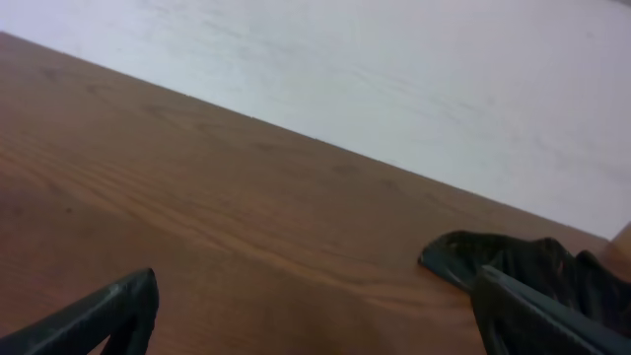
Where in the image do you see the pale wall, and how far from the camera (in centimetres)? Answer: (395, 68), 54 centimeters
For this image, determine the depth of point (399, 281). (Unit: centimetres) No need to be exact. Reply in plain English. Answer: 35 centimeters, roughly.
